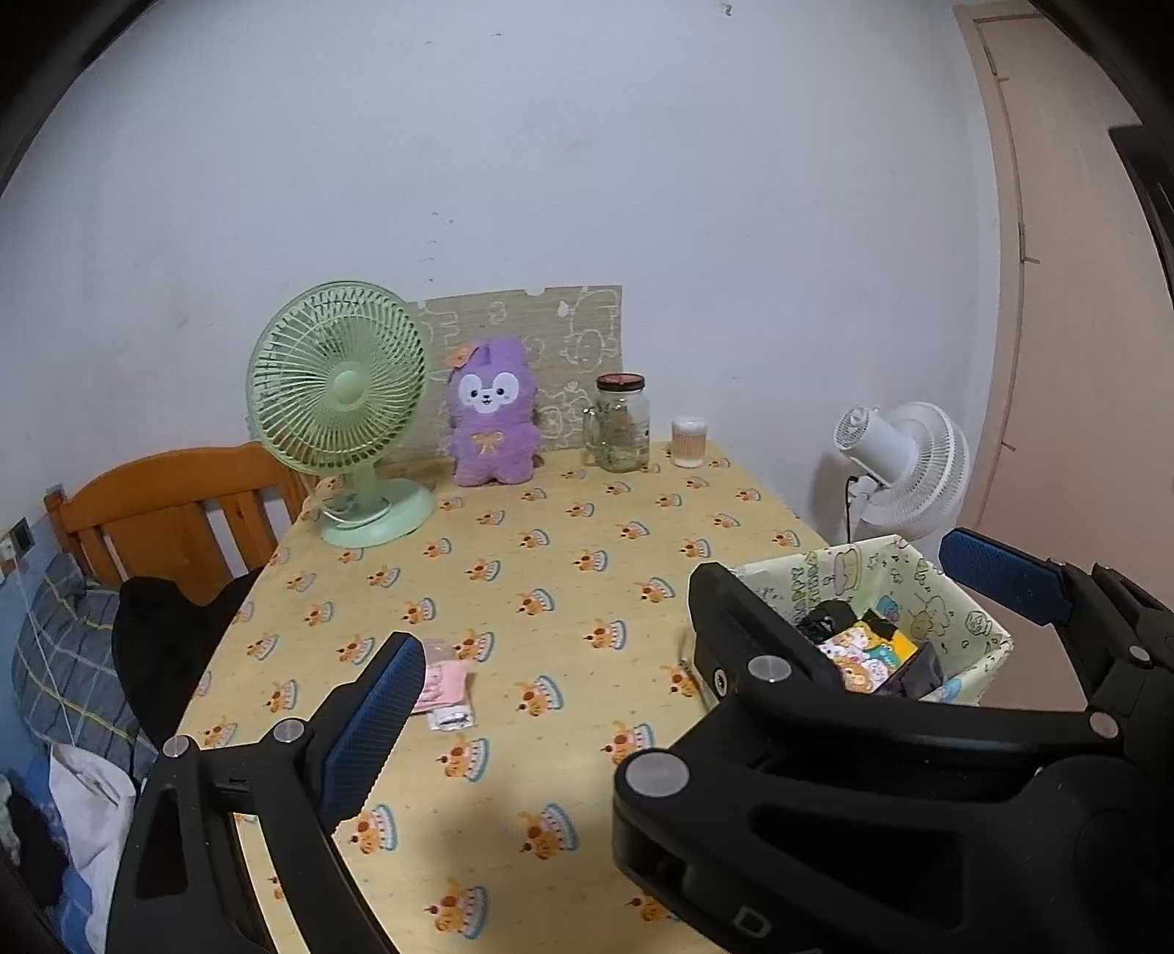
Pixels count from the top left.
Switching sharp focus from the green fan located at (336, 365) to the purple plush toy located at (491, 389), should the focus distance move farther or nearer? farther
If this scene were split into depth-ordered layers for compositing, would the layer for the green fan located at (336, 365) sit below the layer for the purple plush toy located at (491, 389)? no
